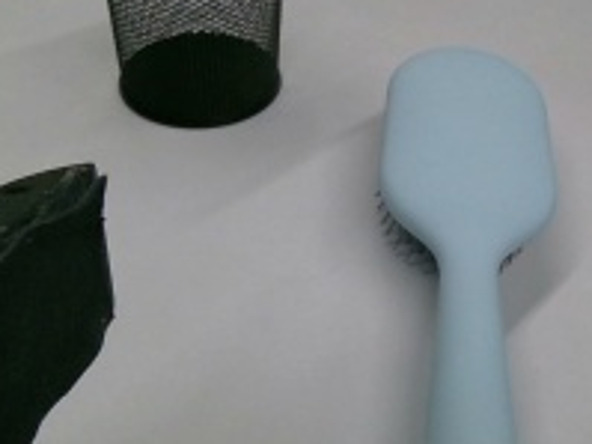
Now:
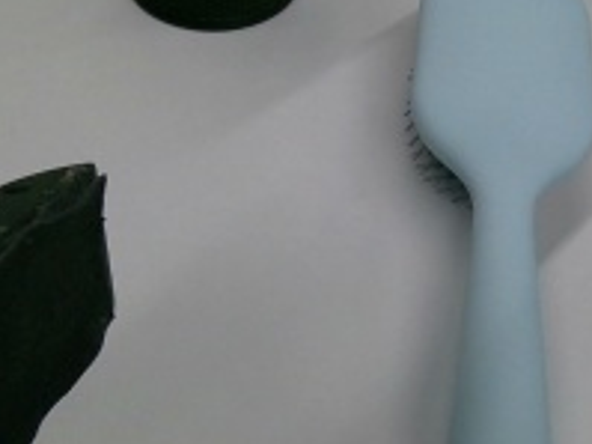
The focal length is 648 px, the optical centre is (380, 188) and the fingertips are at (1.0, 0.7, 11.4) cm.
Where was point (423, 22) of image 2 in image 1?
[390, 109]
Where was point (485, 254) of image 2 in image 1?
[450, 313]
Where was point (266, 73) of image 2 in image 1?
[247, 163]
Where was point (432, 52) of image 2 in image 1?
[398, 133]
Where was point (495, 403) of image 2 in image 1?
out of view
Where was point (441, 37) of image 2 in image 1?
[405, 120]
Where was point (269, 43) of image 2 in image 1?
[250, 137]
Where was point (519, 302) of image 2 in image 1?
[484, 359]
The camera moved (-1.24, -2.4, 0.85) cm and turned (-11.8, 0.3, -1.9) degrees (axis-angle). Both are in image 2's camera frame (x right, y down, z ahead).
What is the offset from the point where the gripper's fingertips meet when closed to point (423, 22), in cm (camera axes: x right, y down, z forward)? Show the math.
Same point in image 1: (390, 109)
Lens distortion: small
Without the rotation = (390, 109) rotated by (11.8, -0.3, 1.9) degrees = (392, -32)
Disparity in y = -32 - 22 = -54 px
Pixels from centre = -32 - 188 = -220 px
Depth = (focal length × move down - pixels from centre × move ahead) / disparity = (648 × (-2.4) - (-220) × 0.85) / (-54) = (-1555.2 - (-187)) / (-54) = -1368.2 / (-54) = 25.3 cm
Right of the camera = (x - centre x) × depth / focal length = (423 - 380) × 25.3 / 648 = 1.7 cm
Down from the camera = (y - centre y) × depth / focal length = (22 - 188) × 25.3 / 648 = -6.5 cm
From the fingertips = (right, down, depth) - fingertips = (1.7, -6.5, 25.3) - (1.0, 0.7, 11.4) = (0.7, -7.2, 13.9) cm
Between the fingers? no
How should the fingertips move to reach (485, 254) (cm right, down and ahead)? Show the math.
Same point in image 1: (450, 313)
Lens distortion: small
Without the rotation = (450, 313) rotated by (11.8, -0.3, 1.9) degrees = (443, 180)
Disparity in y = 180 - 254 = -74 px
Pixels from centre = 180 - 188 = -8 px
Depth = (focal length × move down - pixels from centre × move ahead) / disparity = (648 × (-2.4) - (-8) × 0.85) / (-74) = (-1555.2 - (-6.8)) / (-74) = -1548.4 / (-74) = 20.9 cm
Right of the camera = (x - centre x) × depth / focal length = (485 - 380) × 20.9 / 648 = 3.4 cm
Down from the camera = (y - centre y) × depth / focal length = (254 - 188) × 20.9 / 648 = 2.1 cm
From the fingertips = (right, down, depth) - fingertips = (3.4, 2.1, 20.9) - (1.0, 0.7, 11.4) = (2.4, 1.4, 9.5) cm
Between the fingers? no
